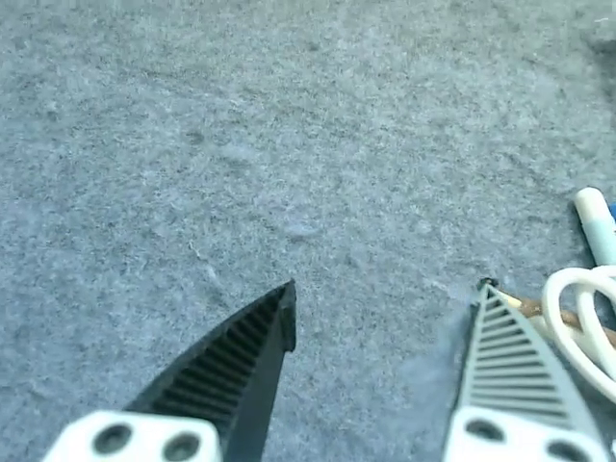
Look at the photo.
Checking: how far is the surface at (432, 393) from my camera right now?
Answer:
175 mm
So is the surface at (280, 32) further from the camera than 500 mm, would you say? Write 1 for yes and 0 for no.
Answer:
0
Is the surface at (163, 220) at less than 80 mm from the camera? Write 1 for yes and 0 for no.
Answer:
0
Can you estimate how far the surface at (168, 313) is from the surface at (214, 194)?
Answer:
54 mm
Tell me the distance between the surface at (482, 116) and the surface at (432, 393).
Answer:
133 mm
How far is it from the surface at (280, 32) over to the surface at (346, 116)?
Answer:
58 mm
Looking at this photo, would you say the surface at (482, 116) is nearer to the camera than the surface at (168, 313)? Write 1 for yes and 0 for no.
Answer:
0
How far does the surface at (214, 194) lie from the point of view of this shot?
Answer:
194 mm
